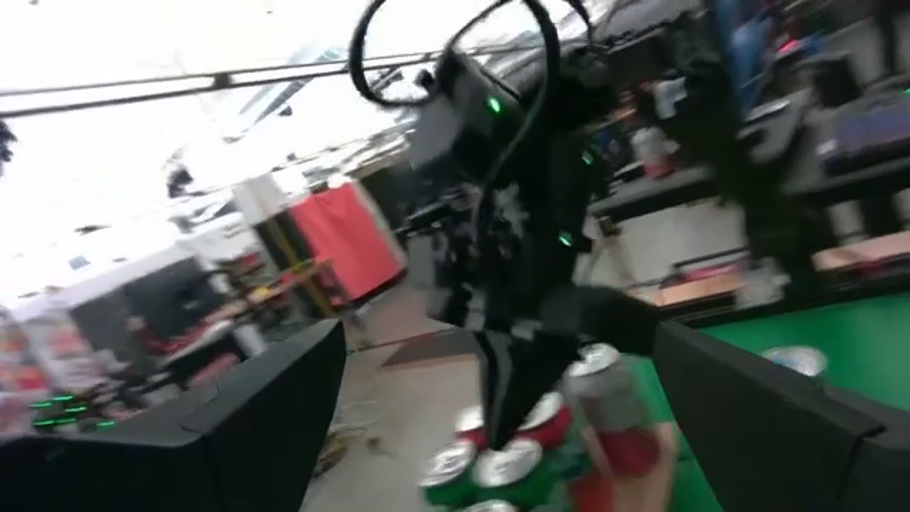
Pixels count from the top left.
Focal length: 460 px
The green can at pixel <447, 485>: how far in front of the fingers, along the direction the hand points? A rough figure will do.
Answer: Approx. 20 cm
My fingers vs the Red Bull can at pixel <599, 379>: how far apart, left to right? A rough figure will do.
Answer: 12 cm to the right
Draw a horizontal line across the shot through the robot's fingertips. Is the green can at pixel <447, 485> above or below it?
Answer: Below
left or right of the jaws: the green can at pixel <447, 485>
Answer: Left
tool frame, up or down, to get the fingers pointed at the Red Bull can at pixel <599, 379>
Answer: Down
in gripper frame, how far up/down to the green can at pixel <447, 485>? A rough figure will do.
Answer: 26 cm down
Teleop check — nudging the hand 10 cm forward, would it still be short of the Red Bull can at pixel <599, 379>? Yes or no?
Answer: Yes
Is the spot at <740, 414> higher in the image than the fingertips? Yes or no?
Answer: No
